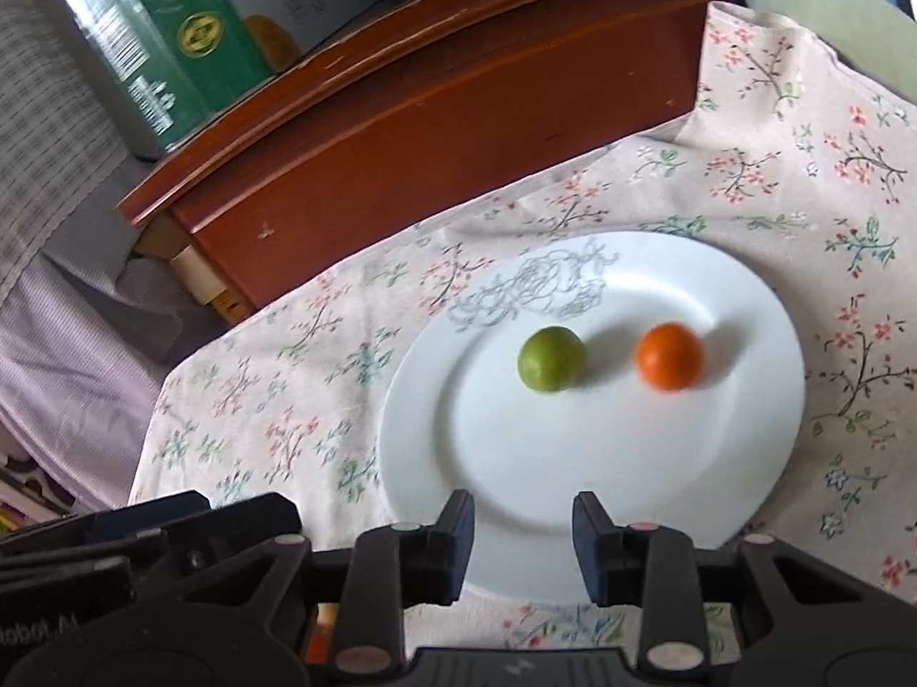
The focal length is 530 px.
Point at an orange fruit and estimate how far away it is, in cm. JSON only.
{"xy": [669, 354], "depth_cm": 21.8}
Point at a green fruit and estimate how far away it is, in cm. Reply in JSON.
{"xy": [551, 361], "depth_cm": 24.0}
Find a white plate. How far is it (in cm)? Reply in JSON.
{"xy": [693, 460], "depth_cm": 20.2}
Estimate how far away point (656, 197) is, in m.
0.31
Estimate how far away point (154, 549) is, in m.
0.10
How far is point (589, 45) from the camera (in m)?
0.29
